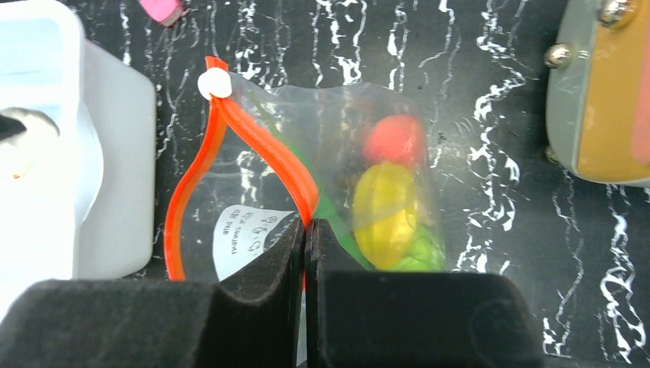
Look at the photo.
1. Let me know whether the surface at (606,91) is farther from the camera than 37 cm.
no
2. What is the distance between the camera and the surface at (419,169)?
36.6 cm
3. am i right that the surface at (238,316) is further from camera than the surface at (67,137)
no
